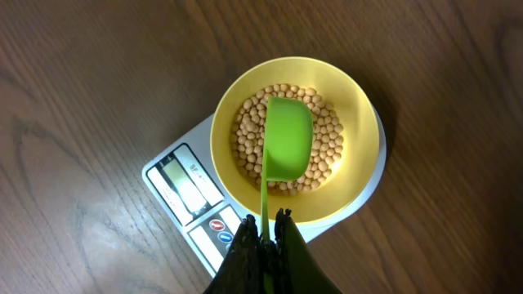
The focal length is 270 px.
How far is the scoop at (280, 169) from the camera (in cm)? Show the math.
Actual size: about 2.0 cm
Endpoints: (262, 168), (304, 172)
Apparent size = sqrt((304 - 262)^2 + (172 - 168)^2) = 42 px
Depth = focal length * actual size / apparent size = 270 * 2.0 / 42 = 12.9 cm
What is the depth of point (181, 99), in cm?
27.2
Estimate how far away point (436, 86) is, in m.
0.261
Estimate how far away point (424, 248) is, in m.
0.268
